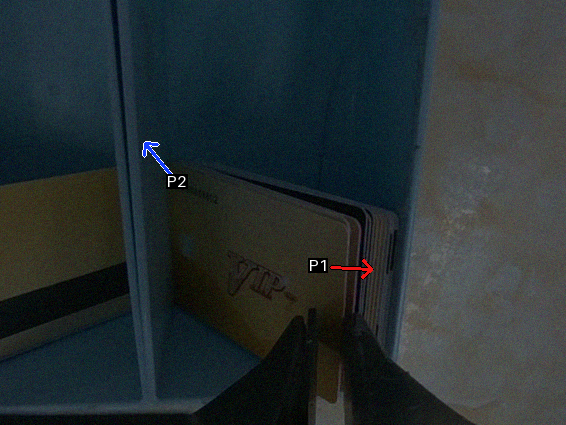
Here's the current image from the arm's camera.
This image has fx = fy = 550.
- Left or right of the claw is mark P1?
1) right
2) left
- 1) right
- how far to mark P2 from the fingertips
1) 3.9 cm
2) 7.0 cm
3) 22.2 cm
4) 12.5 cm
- 2) 7.0 cm
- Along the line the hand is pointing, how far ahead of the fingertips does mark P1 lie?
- 1.1 cm
